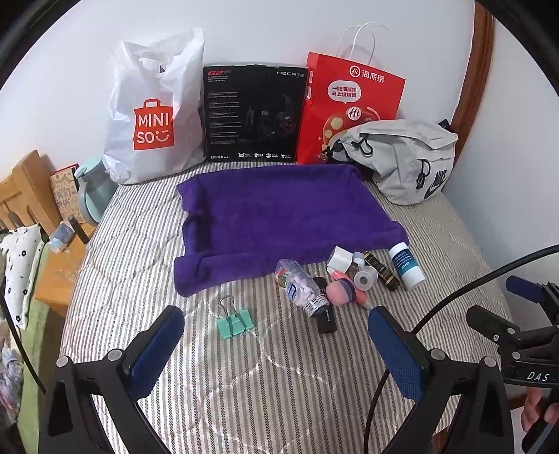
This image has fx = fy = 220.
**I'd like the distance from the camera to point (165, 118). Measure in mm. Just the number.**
333

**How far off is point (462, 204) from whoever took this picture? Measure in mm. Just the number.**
595

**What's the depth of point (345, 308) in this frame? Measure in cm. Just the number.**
28

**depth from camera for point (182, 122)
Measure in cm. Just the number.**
36

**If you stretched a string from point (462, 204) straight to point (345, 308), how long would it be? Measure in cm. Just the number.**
69

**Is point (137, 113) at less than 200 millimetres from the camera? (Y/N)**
N

